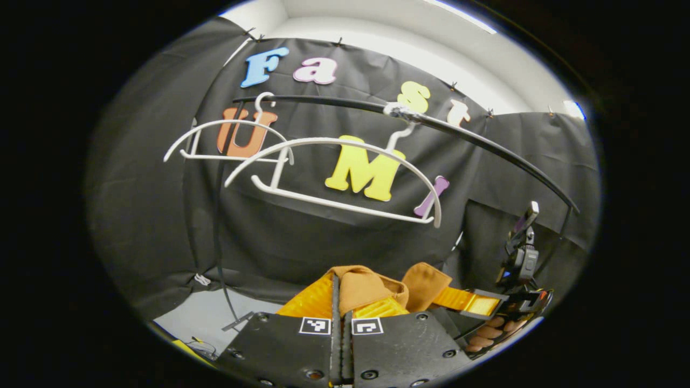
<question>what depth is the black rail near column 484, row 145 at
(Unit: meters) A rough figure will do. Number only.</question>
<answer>0.17</answer>
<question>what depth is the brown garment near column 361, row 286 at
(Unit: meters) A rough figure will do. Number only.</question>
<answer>0.10</answer>
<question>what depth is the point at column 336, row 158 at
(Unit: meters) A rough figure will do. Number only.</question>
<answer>0.76</answer>
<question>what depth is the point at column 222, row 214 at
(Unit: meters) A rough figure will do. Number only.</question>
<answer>0.75</answer>
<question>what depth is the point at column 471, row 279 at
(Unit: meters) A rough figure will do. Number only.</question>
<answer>0.74</answer>
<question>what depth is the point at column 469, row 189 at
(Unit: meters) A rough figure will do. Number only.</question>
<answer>0.78</answer>
